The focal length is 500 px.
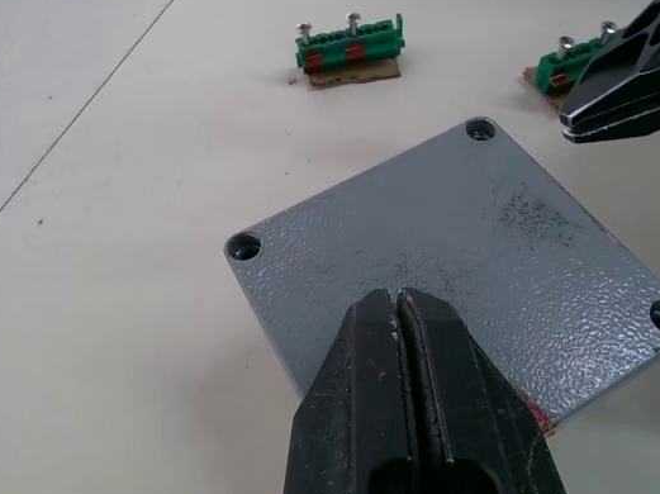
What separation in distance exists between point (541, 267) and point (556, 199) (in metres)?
0.020

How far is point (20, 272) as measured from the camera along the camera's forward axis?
0.620 feet

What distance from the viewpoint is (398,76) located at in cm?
22.1

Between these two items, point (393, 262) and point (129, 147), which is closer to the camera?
point (393, 262)

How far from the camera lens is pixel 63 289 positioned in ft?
0.600

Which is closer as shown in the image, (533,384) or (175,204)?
(533,384)

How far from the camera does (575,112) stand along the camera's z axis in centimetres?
12.9

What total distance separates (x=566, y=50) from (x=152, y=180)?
0.560 ft

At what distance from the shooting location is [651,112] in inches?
4.59

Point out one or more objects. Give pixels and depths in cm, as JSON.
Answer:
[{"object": "lid", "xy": [473, 248], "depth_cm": 11.4}]

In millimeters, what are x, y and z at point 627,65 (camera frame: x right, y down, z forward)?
(72, -44, 119)

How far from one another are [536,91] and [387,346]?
18.6 cm

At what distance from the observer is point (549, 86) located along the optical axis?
0.196m

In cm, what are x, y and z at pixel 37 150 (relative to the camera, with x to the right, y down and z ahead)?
(-13.0, -4.3, 22.5)

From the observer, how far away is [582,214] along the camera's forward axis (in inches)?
4.52

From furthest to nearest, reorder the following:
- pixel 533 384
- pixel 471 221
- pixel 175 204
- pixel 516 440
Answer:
1. pixel 175 204
2. pixel 471 221
3. pixel 533 384
4. pixel 516 440

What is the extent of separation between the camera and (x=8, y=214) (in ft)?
0.673
